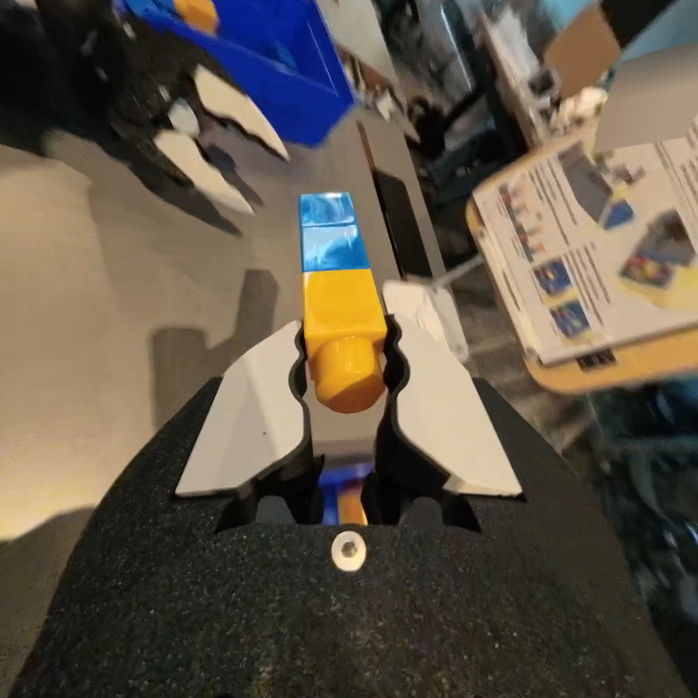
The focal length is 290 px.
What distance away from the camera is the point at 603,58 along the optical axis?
134.3cm

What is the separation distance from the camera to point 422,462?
6.6cm

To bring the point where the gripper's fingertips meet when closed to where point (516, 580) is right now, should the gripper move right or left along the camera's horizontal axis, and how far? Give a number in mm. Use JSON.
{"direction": "right", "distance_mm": 26}

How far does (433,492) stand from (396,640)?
2.9 cm

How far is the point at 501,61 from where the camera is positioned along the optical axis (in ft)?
5.182

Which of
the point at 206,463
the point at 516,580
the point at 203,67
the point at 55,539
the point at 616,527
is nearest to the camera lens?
the point at 516,580

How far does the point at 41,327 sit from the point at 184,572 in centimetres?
30.7

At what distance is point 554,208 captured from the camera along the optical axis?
1.331ft

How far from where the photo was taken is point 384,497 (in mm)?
304

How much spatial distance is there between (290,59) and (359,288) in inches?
24.08

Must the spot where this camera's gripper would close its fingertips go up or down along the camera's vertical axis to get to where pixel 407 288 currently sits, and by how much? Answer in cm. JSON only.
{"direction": "up", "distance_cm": 10.6}

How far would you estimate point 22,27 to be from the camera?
26.5 cm

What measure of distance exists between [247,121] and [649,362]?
21.42 inches

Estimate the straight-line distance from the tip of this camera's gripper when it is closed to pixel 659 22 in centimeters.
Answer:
463.9

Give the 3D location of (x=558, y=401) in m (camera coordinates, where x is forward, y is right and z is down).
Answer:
(2.655, 1.897, 0.473)

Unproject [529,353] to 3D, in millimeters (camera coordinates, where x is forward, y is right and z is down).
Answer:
(433, 267, 7)

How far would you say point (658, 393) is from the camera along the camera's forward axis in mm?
3048

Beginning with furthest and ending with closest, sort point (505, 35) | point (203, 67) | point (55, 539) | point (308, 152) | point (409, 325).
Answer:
point (505, 35)
point (308, 152)
point (203, 67)
point (55, 539)
point (409, 325)

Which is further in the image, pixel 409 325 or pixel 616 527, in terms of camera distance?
pixel 616 527

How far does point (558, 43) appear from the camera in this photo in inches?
57.90

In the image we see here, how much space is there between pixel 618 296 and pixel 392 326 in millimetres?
430

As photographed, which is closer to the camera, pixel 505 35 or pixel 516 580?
pixel 516 580

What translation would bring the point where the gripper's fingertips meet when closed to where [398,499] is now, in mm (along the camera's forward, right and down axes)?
(150, 50, 161)

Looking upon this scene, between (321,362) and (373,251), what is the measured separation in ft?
1.542

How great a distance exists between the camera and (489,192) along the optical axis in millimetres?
444

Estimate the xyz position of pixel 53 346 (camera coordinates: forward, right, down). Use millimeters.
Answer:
(244, -246, -2)

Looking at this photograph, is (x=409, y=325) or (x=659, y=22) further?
(x=659, y=22)
